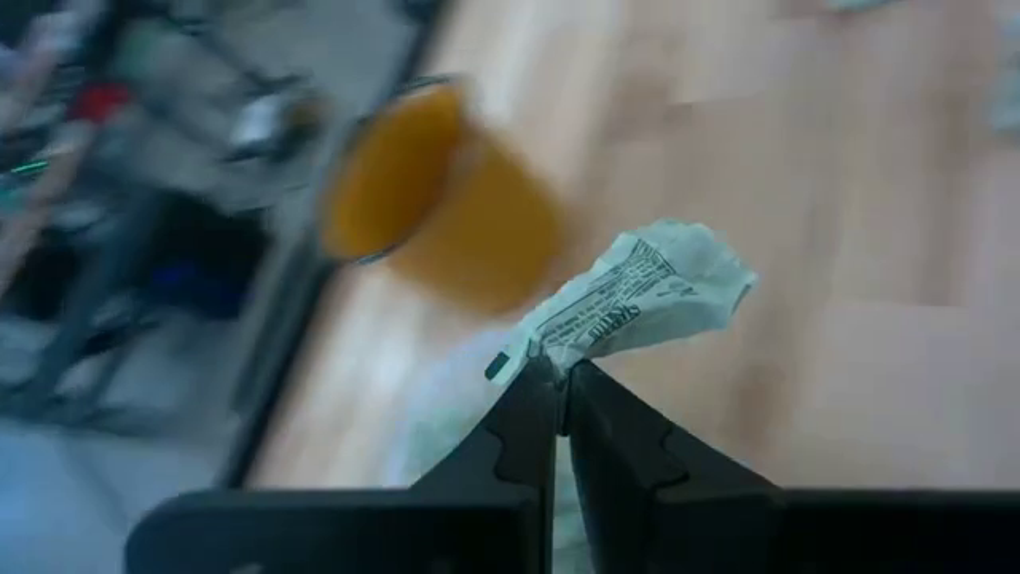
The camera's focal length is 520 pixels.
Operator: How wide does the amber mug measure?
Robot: 8.5 cm.
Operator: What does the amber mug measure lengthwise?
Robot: 13.1 cm.
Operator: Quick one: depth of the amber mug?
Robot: 23.1 cm.
